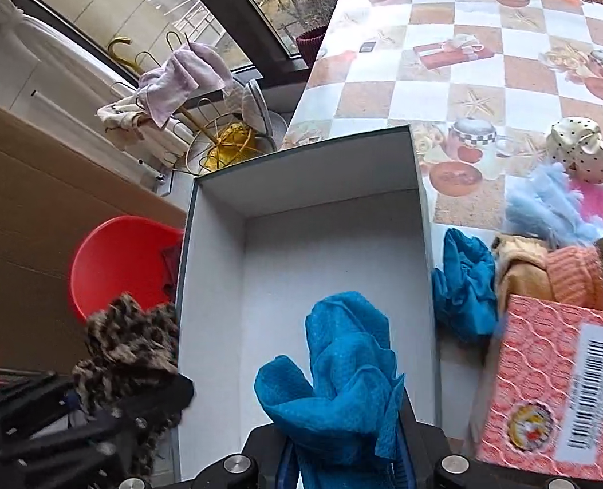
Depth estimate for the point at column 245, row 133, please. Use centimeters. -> about 115.9 cm
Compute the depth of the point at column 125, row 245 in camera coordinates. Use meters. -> about 0.714 m
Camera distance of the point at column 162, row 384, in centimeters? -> about 14.6 cm
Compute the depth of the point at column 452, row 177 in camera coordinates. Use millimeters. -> about 325 mm
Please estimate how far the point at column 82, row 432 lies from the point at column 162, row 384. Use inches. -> about 1.8 in
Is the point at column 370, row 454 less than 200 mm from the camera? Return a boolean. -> true
